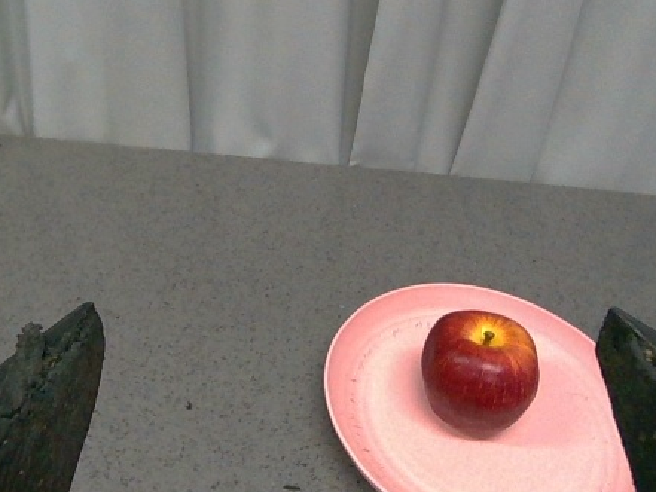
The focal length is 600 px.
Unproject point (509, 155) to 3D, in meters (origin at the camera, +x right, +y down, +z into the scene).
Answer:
(0.217, -0.110, 0.723)

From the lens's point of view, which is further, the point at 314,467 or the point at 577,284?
the point at 577,284

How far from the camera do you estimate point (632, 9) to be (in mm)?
628

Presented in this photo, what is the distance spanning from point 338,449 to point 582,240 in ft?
1.292

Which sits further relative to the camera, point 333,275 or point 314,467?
point 333,275

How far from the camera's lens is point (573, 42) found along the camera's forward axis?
65.5 cm

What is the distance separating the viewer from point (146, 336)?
0.477 m

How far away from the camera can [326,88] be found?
686 millimetres

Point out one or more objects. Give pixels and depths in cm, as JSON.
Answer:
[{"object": "apple", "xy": [481, 369], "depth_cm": 38.9}]

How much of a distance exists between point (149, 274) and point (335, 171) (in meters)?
0.283

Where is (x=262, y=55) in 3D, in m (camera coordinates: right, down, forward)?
(-0.075, -0.218, 0.668)

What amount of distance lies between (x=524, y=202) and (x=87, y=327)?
0.682 meters

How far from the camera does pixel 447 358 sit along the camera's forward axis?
0.400 m

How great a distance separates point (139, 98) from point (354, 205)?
0.294 m

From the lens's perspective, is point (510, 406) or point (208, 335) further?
point (208, 335)

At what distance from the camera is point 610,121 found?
70.2 centimetres

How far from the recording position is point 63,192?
63.8 centimetres

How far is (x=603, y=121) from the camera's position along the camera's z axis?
2.306 feet
